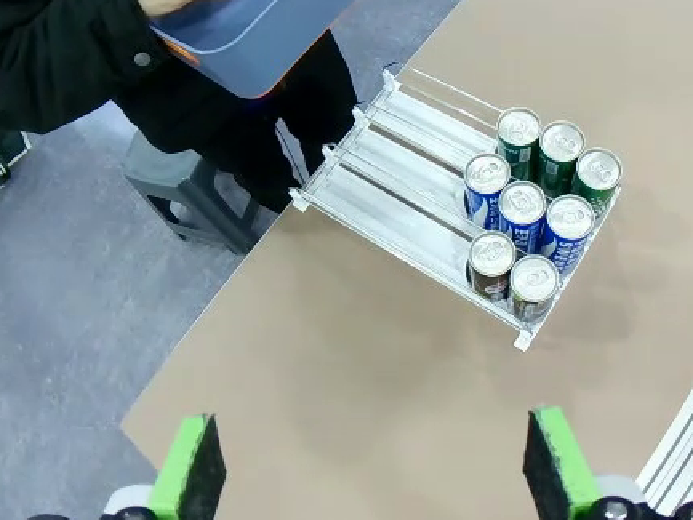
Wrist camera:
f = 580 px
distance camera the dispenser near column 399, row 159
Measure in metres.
approx. 0.800 m
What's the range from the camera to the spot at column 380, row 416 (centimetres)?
approx. 70.4 cm
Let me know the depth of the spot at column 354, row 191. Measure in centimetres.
approx. 80.2 cm
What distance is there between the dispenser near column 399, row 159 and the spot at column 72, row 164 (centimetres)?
approx. 180.7 cm
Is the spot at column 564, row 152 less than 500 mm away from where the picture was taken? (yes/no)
no
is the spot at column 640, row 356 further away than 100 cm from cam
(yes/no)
no
